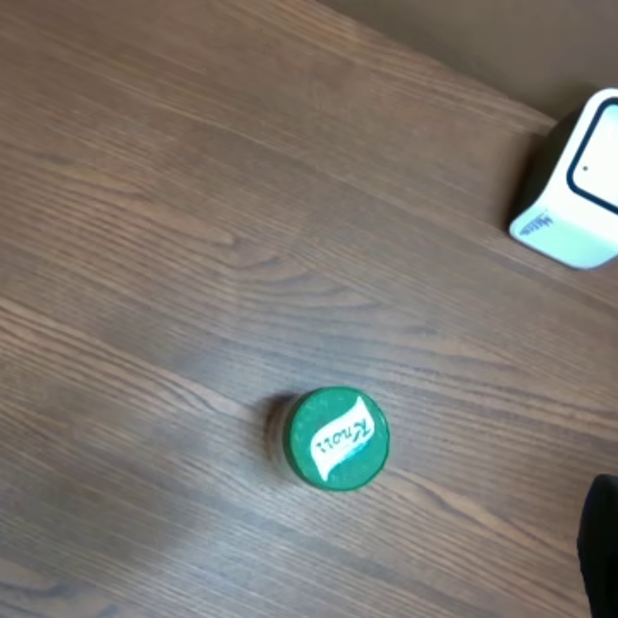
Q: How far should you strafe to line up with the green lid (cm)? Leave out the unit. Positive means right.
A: 4.6
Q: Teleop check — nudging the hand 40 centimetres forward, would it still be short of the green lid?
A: No
